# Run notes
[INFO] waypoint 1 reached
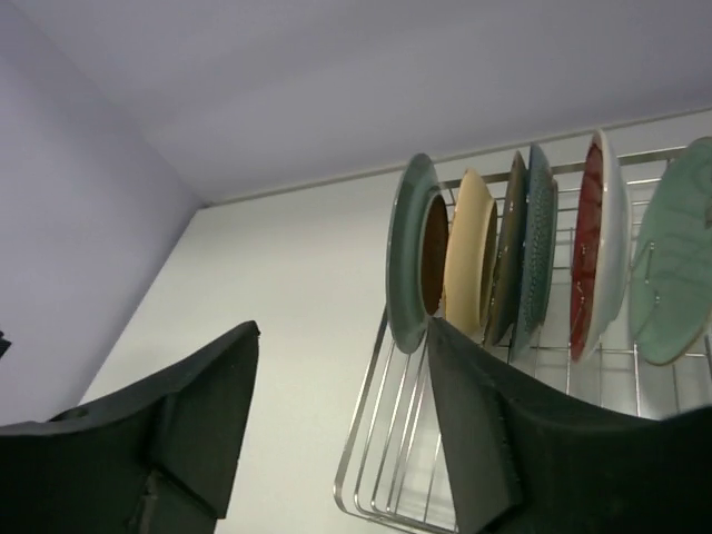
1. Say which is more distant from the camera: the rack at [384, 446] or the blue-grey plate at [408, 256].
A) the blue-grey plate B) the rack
B) the rack
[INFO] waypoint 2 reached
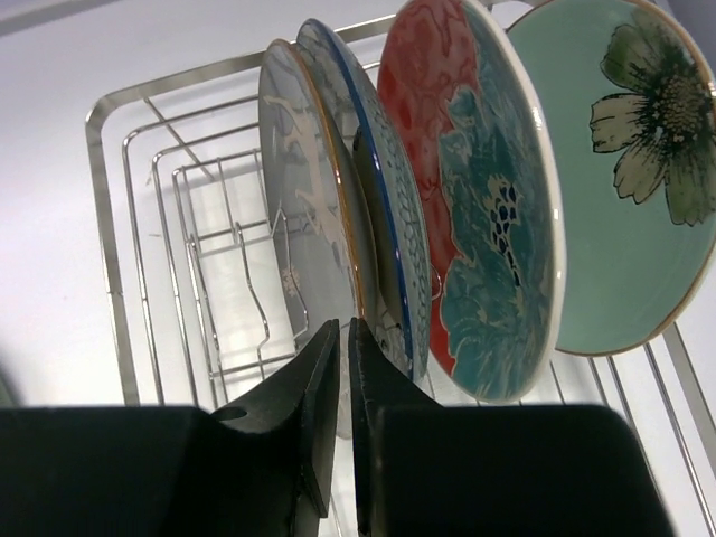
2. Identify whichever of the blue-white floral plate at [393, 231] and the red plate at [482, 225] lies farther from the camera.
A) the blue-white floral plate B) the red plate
B) the red plate
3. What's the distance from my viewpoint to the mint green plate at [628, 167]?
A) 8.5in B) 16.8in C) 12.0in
A) 8.5in
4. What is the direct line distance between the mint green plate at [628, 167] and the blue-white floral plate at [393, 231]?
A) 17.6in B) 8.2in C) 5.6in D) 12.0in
C) 5.6in
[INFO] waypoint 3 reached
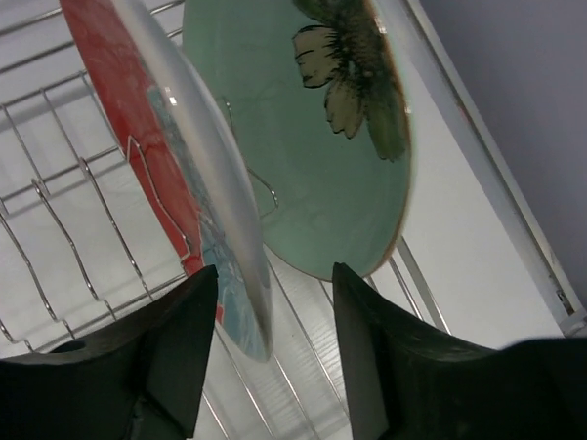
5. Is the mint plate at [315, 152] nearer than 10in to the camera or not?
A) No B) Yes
B) Yes
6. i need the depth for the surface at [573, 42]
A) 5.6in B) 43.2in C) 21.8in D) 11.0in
D) 11.0in
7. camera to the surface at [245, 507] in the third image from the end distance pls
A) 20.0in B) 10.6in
A) 20.0in
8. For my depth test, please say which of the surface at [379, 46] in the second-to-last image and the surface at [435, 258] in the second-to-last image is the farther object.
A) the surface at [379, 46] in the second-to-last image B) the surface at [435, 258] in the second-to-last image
A) the surface at [379, 46] in the second-to-last image
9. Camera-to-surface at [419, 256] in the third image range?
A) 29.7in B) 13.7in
B) 13.7in
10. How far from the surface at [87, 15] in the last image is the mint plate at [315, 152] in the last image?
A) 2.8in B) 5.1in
B) 5.1in
